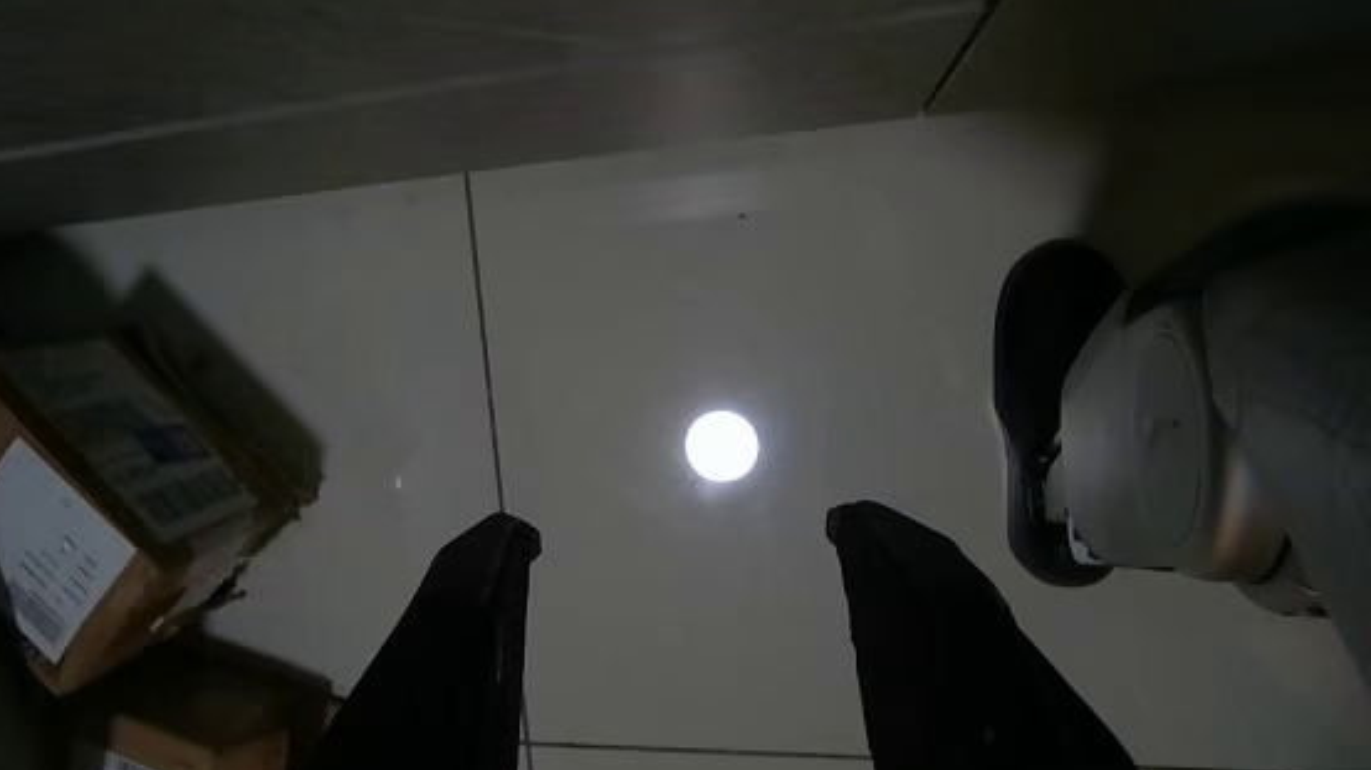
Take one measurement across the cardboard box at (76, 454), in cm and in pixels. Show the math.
True size ≈ 20.6 cm
Opposite edges: (8, 350), (187, 623)
Size in pixels = √((187 - 8)² + (623 - 350)²) = 326 px
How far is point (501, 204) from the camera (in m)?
0.651
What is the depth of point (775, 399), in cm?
62.8
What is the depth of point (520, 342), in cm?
66.4
